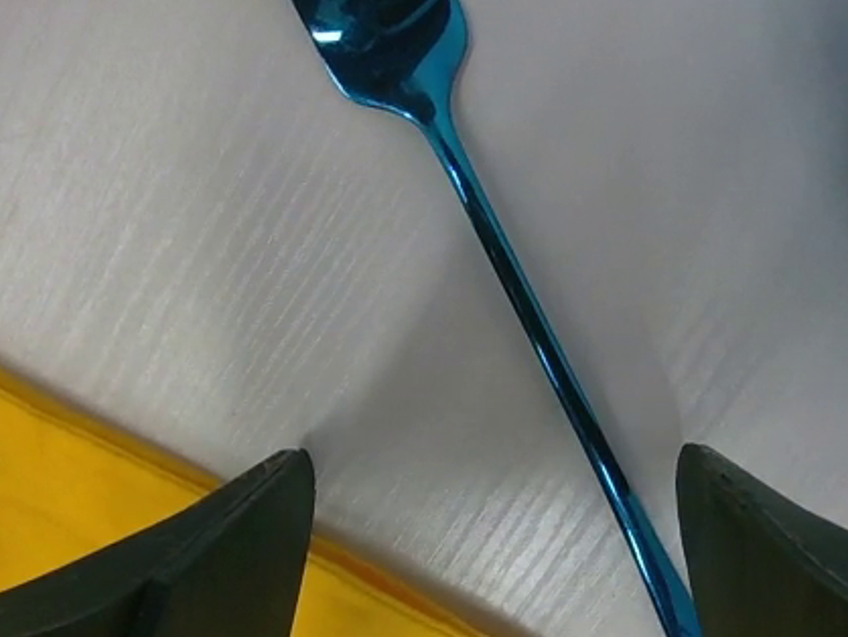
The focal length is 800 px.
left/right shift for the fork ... 1.8 centimeters left
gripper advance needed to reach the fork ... 4.1 centimeters
